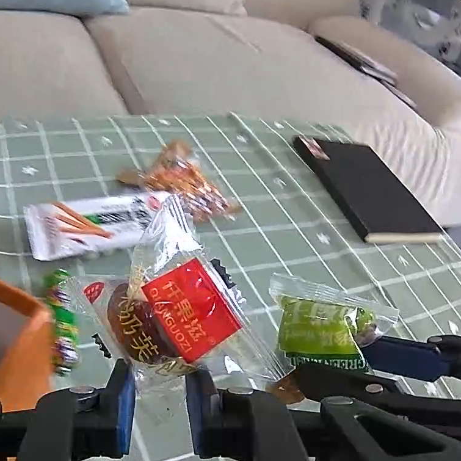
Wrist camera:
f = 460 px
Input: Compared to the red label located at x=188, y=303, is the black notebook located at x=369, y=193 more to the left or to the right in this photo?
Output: Right.
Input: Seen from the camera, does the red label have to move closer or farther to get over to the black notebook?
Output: Farther.
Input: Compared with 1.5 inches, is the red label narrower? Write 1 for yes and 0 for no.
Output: 1
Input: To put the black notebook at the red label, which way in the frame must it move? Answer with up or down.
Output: Down.
